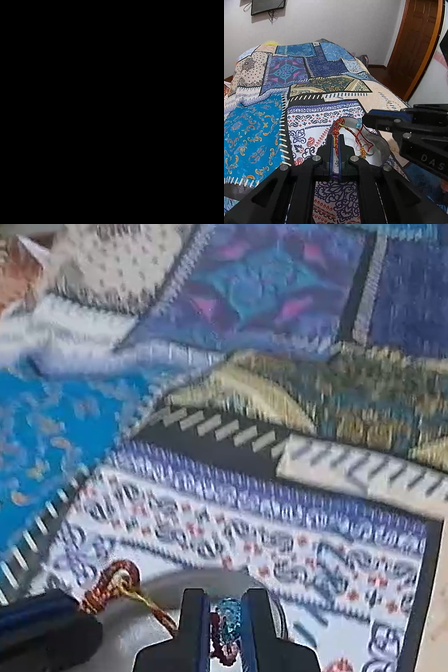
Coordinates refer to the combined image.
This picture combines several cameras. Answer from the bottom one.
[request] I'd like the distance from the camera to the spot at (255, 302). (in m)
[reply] 0.462m
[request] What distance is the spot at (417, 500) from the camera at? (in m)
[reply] 0.223m
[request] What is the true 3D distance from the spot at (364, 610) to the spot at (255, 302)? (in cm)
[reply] 34.4cm
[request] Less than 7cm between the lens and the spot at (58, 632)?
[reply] no
